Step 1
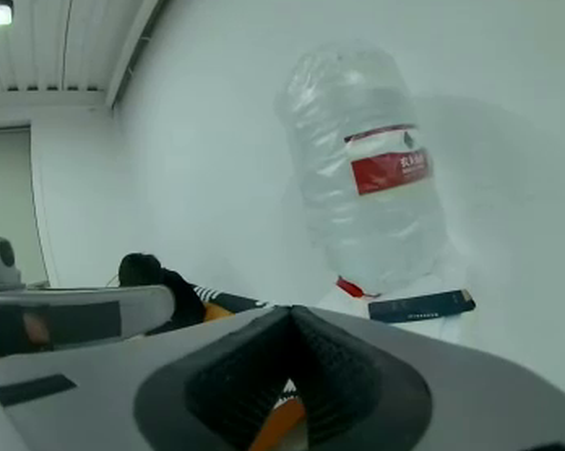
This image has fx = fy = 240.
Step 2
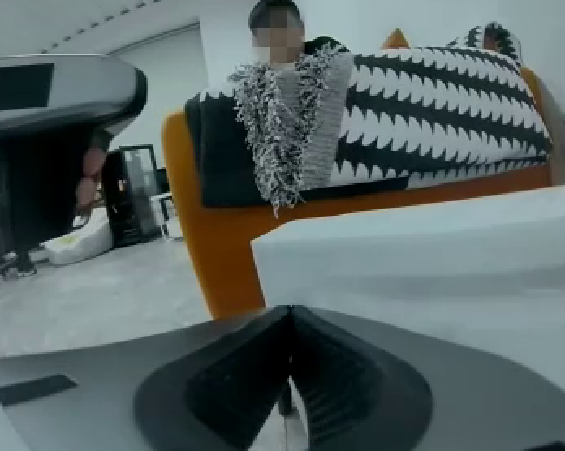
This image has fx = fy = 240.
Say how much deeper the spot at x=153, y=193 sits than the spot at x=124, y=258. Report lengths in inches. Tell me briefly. Around 27.8 inches, I think.
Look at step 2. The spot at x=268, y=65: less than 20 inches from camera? yes
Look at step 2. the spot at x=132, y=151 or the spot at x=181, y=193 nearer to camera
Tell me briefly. The spot at x=181, y=193 is the nearer one.
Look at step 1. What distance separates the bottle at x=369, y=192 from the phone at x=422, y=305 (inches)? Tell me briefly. approx 8.2 inches
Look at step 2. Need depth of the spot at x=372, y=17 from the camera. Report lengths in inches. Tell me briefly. Roughly 29.8 inches.
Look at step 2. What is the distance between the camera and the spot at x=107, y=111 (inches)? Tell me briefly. It's 3.5 inches away.
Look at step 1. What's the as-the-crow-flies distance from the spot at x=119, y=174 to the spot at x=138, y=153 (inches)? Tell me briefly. They're about 30.5 inches apart.
